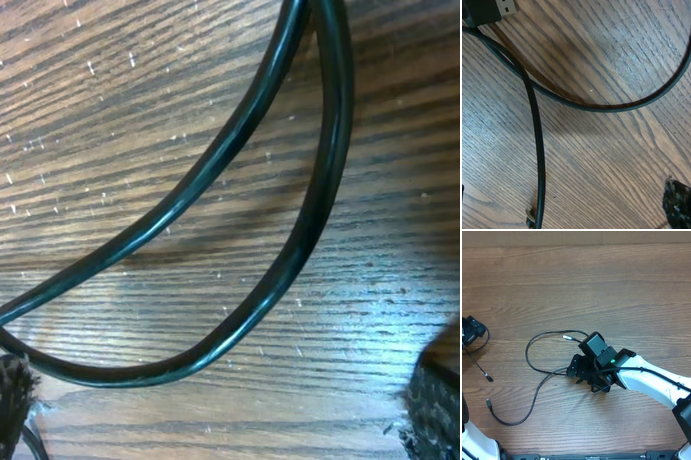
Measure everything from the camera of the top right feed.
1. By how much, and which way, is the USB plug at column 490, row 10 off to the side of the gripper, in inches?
left 1.6 inches
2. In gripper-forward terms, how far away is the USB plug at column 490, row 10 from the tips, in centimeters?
6.1 centimeters
